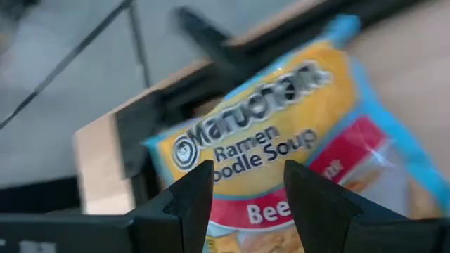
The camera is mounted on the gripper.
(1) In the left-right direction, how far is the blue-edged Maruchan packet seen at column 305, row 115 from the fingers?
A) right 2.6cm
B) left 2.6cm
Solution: A
